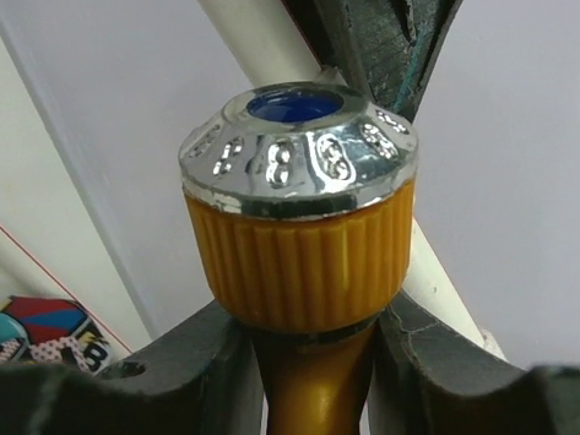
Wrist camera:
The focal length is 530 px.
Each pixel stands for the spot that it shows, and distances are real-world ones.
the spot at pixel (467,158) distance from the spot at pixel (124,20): 41 cm
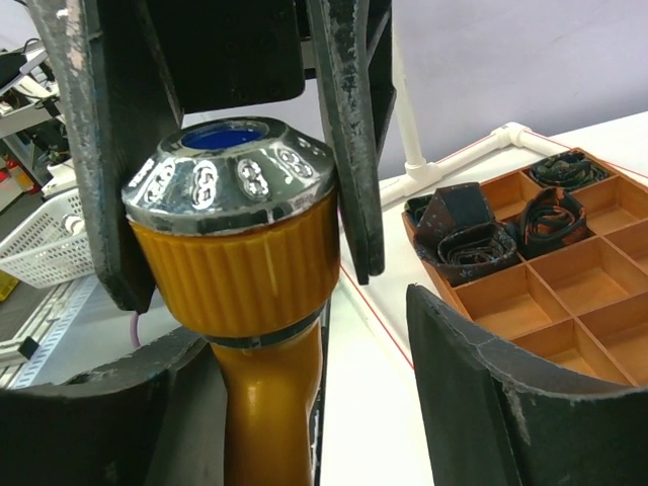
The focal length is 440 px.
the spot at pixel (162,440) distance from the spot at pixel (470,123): 77 cm
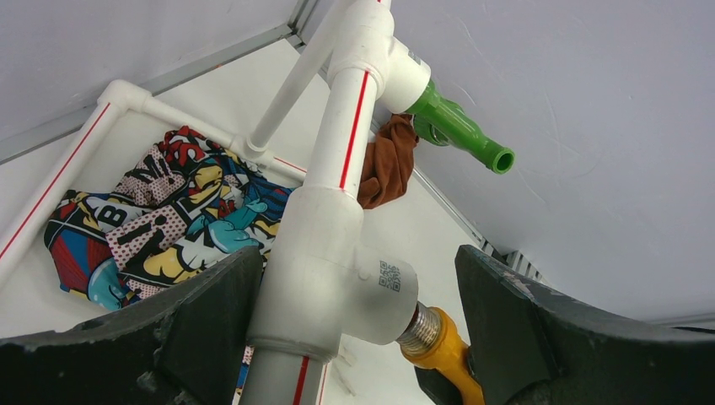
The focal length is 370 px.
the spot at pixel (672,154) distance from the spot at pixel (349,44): 64 cm
